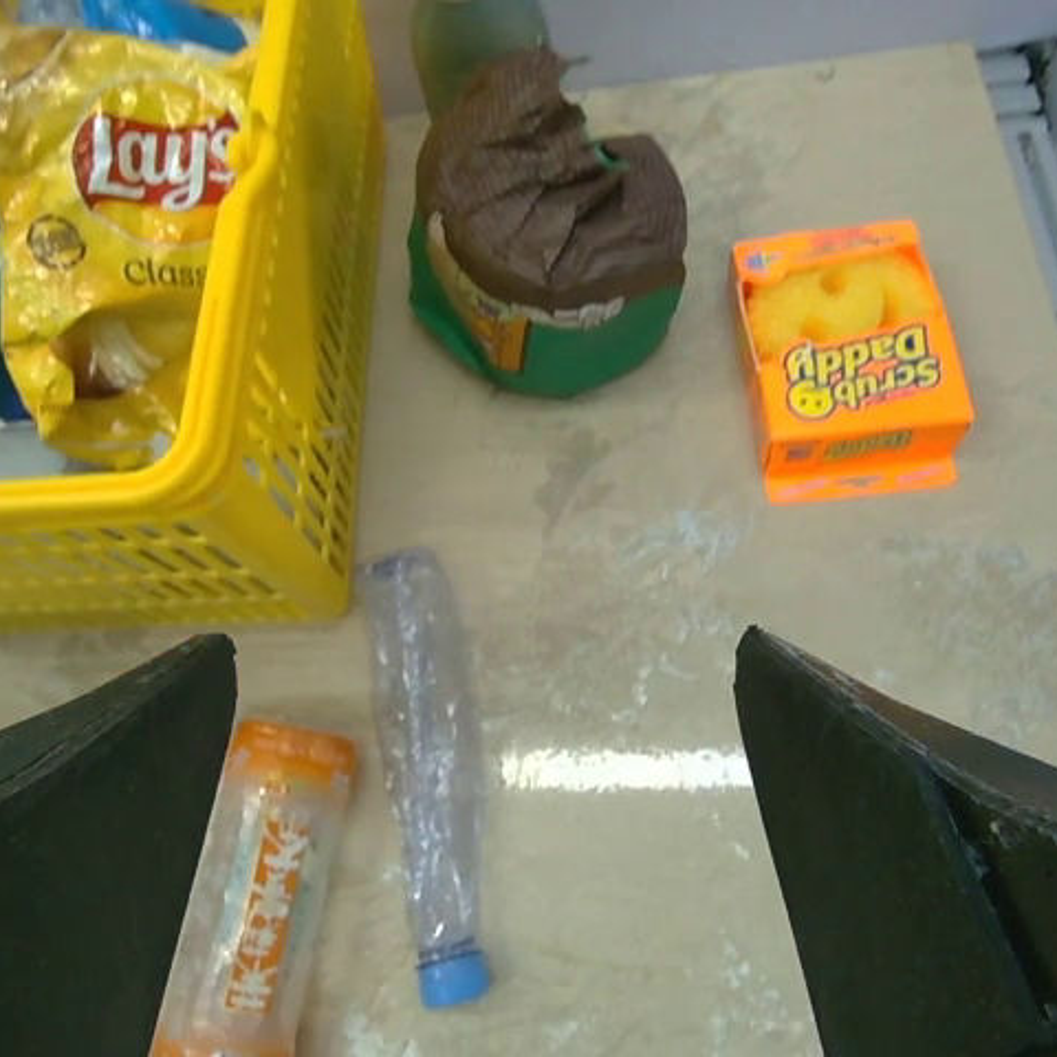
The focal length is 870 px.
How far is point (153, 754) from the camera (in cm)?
11.2
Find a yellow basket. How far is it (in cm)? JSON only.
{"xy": [234, 529], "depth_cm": 33.9}
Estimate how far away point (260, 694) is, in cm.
49.5
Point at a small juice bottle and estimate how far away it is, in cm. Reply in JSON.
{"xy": [243, 959], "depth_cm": 38.6}
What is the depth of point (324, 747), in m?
0.423
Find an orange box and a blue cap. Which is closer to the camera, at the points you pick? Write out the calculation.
Orange box: pixel (859, 397), depth ~ 45.8 cm
Blue cap: pixel (454, 981), depth ~ 39.3 cm
Compare the depths: 39.3 < 45.8
Closer: blue cap
